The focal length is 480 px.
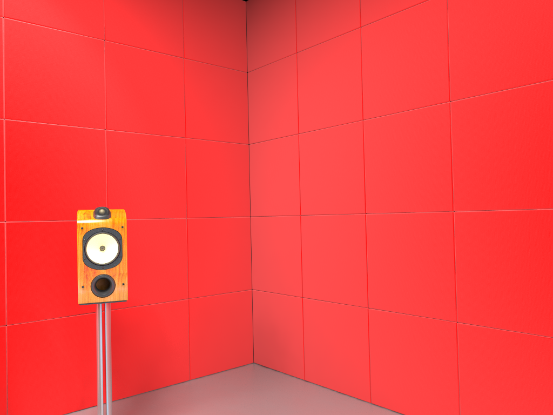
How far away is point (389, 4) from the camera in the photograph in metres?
2.43

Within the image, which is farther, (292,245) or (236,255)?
(236,255)

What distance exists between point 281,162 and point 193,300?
103 cm

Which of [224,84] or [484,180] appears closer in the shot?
[484,180]

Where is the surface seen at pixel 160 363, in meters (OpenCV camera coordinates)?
(-0.68, 0.92, 2.83)

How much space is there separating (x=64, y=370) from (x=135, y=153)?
1.22 meters

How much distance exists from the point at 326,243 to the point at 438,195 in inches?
29.7

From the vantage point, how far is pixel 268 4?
3.15 metres

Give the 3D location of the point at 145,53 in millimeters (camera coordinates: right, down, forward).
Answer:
(-773, -910, 2826)

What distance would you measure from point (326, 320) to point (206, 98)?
62.3 inches

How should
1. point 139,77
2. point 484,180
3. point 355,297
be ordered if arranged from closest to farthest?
point 484,180
point 355,297
point 139,77

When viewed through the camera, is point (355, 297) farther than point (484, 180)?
Yes

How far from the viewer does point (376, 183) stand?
2495 millimetres

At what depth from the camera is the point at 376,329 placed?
2496 mm

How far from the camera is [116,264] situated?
209 cm

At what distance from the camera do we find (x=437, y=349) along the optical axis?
2231 mm

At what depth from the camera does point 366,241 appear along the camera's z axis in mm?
2545

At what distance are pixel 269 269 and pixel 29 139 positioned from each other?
159 cm

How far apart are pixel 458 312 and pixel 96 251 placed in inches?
64.0

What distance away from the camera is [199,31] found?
10.1 ft

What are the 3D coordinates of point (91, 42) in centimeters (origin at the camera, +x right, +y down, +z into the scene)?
(-101, -90, 262)

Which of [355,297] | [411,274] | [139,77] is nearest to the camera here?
[411,274]

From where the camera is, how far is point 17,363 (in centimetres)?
233
